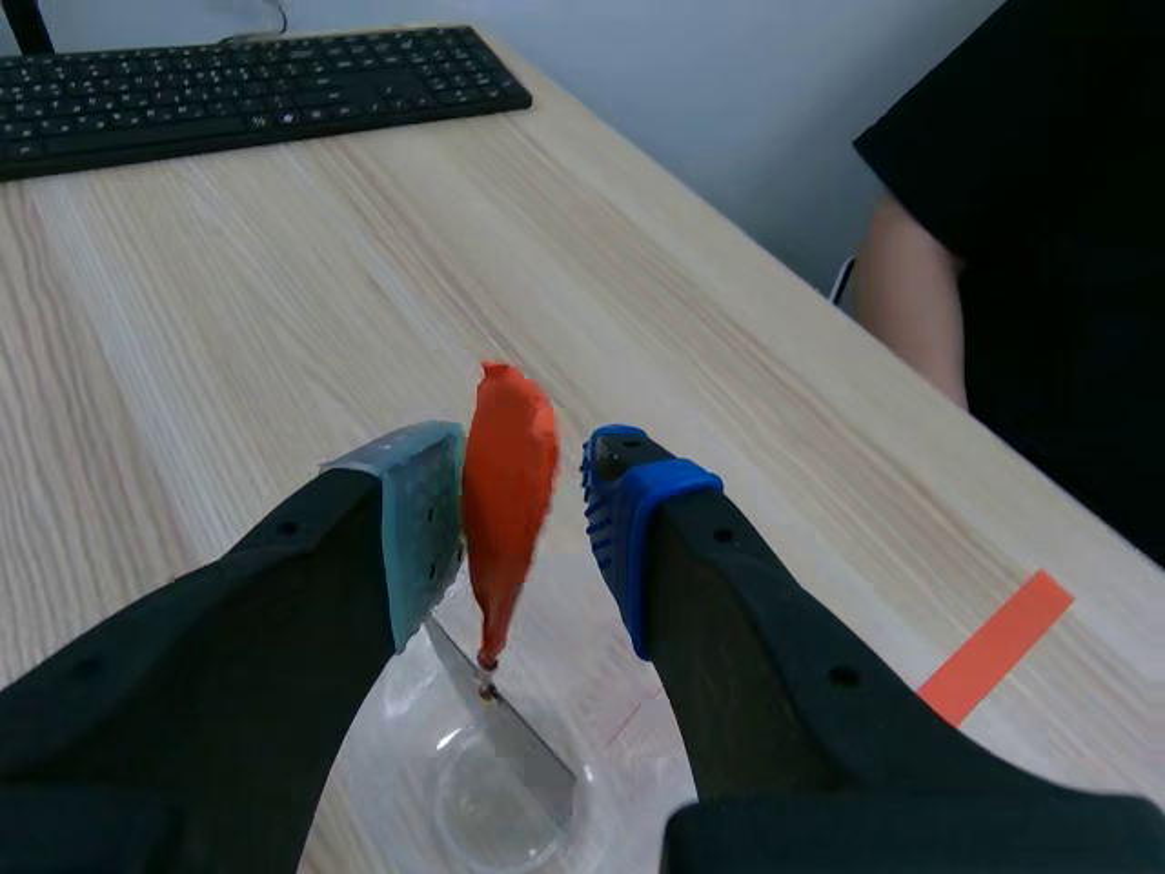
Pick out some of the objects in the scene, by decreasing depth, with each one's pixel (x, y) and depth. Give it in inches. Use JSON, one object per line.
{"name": "black keyboard", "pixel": [59, 113], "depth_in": 17.3}
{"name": "orange tape strip", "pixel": [1005, 638], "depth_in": 13.1}
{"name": "clear plastic cup", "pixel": [437, 782], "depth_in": 9.9}

